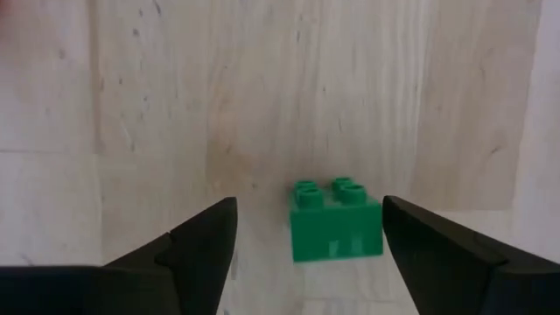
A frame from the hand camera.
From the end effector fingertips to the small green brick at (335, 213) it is 1.5 centimetres.
